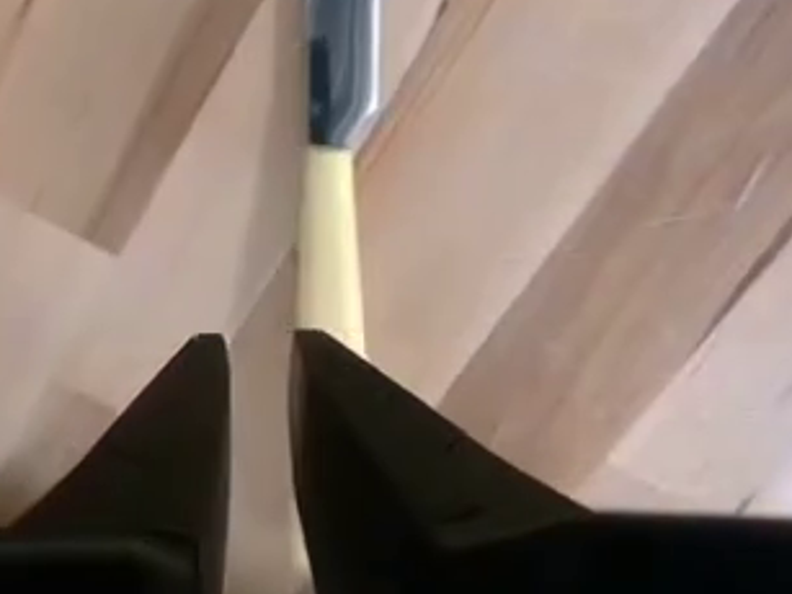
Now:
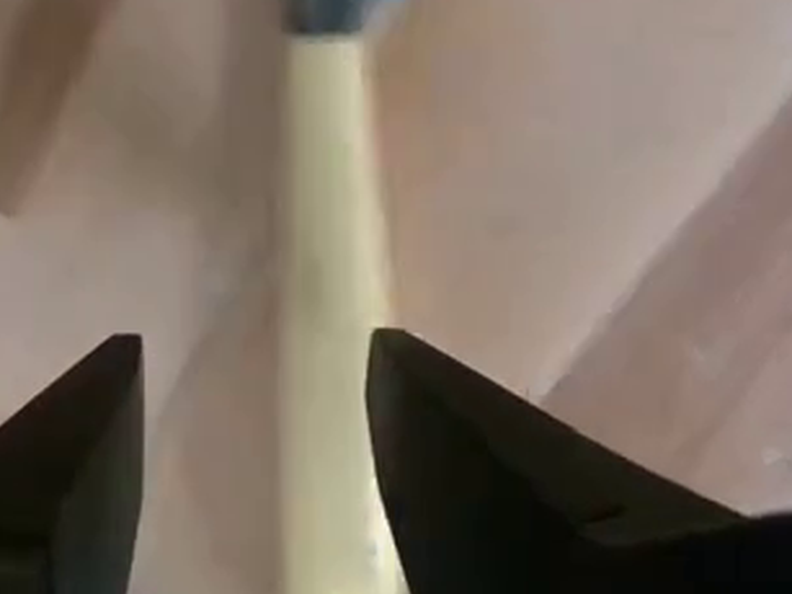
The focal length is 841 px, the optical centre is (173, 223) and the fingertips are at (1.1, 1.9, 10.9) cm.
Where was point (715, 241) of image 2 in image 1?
[560, 276]
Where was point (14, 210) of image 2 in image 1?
[120, 250]
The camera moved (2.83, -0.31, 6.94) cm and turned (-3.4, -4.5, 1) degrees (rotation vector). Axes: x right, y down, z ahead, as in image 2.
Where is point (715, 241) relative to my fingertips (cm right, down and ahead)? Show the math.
Same point in image 1: (560, 276)
Lens distortion: small
Without the rotation = (560, 276) rotated by (3.4, 4.5, -1) degrees = (643, 220)
Parallax in x = 643 - 715 = -72 px
Pixels from centre = 643 - 173 = 470 px
Depth = (focal length · move right - pixels from centre · move ahead) / parallax = (841 · 2.83 - 470 · 6.94) / (-72) = (2380.03 - 3261.8) / (-72) = -881.77 / (-72) = 12.2 cm
Right of the camera = (x - centre x) · depth / focal length = (715 - 173) · 12.2 / 841 = 7.9 cm
Down from the camera = (y - centre y) · depth / focal length = (241 - 223) · 12.2 / 841 = 0.3 cm
Offset = (right, down, depth) - fingertips = (7.9, 0.3, 12.2) - (1.1, 1.9, 10.9) = (6.8, -1.6, 1.3) cm
Is that point where the fingertips would close? no
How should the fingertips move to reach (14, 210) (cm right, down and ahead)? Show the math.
Same point in image 1: (120, 250)
Lens distortion: small
Without the rotation = (120, 250) rotated by (3.4, 4.5, -1) degrees = (186, 200)
Parallax in x = 186 - 14 = 172 px
Pixels from centre = 186 - 173 = 13 px
Depth = (focal length · move right - pixels from centre · move ahead) / parallax = (841 · 2.83 - 13 · 6.94) / 172 = (2380.03 - 90.22) / 172 = 2289.81 / 172 = 13.3 cm
Right of the camera = (x - centre x) · depth / focal length = (14 - 173) · 13.3 / 841 = -2.5 cm
Down from the camera = (y - centre y) · depth / focal length = (210 - 223) · 13.3 / 841 = -0.2 cm
Offset = (right, down, depth) - fingertips = (-2.5, -0.2, 13.3) - (1.1, 1.9, 10.9) = (-3.6, -2.1, 2.4) cm
Is that point where the fingertips would close? no
